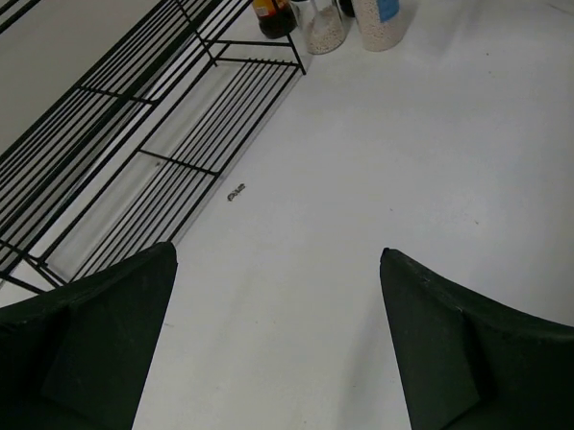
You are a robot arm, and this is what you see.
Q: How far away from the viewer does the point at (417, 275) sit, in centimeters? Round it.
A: 11 cm
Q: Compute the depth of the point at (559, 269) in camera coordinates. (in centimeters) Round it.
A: 29 cm
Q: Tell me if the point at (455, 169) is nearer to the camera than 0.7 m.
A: Yes
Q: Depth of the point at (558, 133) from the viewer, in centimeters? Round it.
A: 36 cm
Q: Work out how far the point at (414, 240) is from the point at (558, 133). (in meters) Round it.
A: 0.18 m
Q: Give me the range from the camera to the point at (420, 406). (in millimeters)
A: 103 mm
